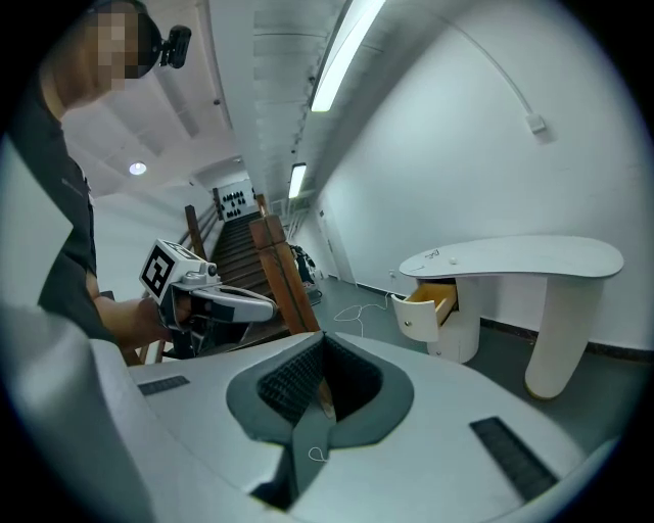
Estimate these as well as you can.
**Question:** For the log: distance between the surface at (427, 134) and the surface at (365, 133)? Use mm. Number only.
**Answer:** 826

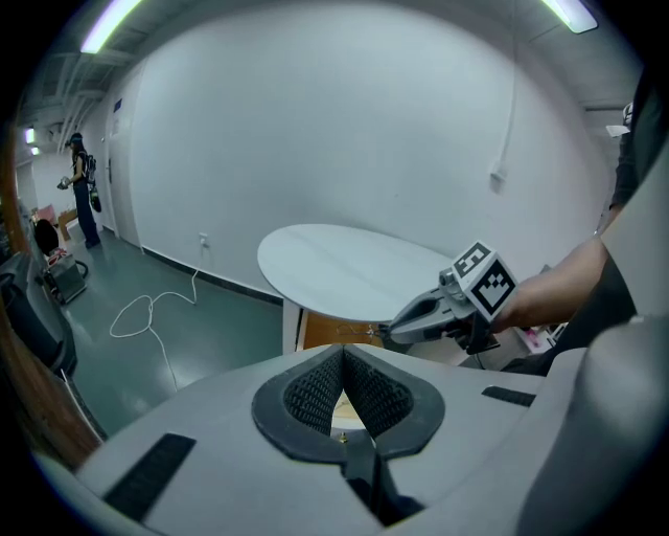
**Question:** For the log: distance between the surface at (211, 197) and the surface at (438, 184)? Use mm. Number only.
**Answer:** 1389

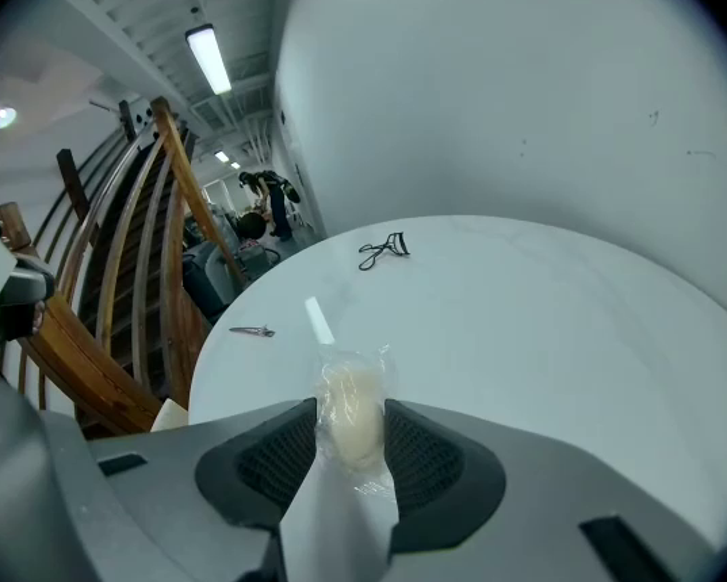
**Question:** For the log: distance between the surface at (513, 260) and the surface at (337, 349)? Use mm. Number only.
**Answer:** 263

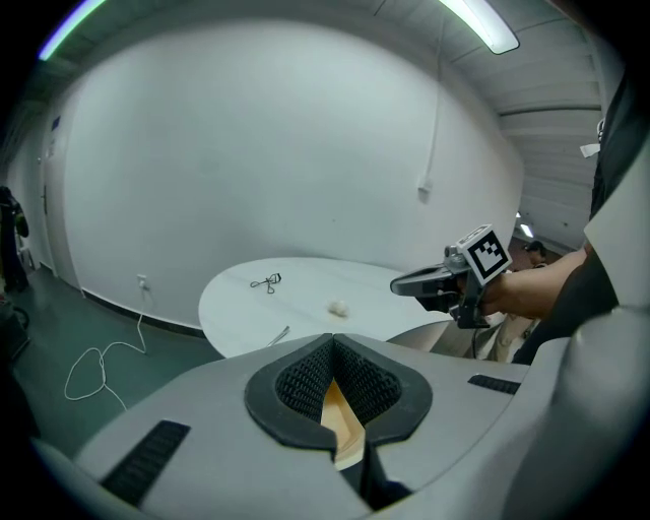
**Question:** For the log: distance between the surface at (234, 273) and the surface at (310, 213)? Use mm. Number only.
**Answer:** 478

